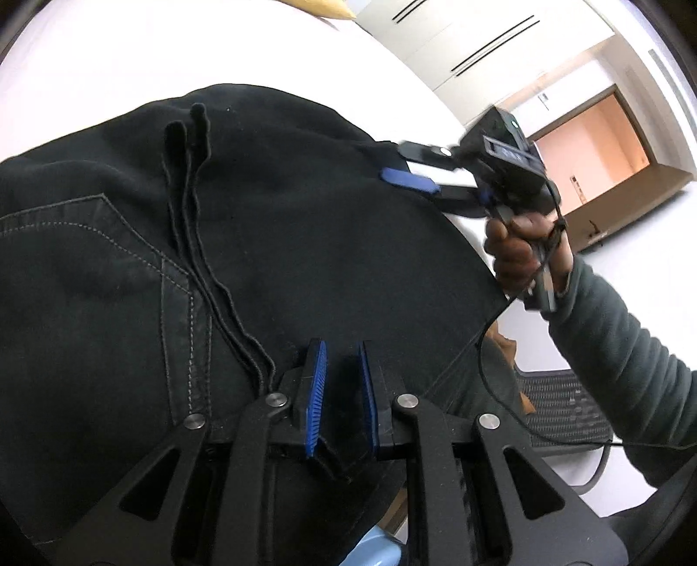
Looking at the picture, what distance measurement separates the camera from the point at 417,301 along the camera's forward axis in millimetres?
164

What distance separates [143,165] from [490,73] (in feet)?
9.23

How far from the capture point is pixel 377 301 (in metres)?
0.15

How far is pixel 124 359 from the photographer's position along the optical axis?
0.08m

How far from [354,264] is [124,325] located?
0.401 ft

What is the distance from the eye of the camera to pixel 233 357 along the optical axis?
103 millimetres

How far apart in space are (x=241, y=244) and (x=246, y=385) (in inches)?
2.64

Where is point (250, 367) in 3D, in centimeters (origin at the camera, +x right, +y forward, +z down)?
(-3.9, 10.4, 3.6)

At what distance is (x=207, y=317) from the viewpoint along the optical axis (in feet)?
0.34

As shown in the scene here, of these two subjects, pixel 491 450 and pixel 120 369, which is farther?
pixel 120 369

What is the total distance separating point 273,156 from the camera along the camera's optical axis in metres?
0.15

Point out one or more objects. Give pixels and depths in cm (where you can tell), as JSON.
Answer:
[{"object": "black pants", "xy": [270, 244], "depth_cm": 13.3}, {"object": "white bed", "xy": [131, 65]}, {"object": "grey sleeve", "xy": [619, 348]}]

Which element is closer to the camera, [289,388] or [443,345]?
[289,388]

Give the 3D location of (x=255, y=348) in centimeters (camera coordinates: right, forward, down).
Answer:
(-3.7, 10.7, 2.8)

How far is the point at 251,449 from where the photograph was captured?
5.6 centimetres

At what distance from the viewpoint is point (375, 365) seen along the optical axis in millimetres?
101

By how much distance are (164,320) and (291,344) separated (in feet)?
0.19

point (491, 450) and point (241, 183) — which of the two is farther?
point (241, 183)
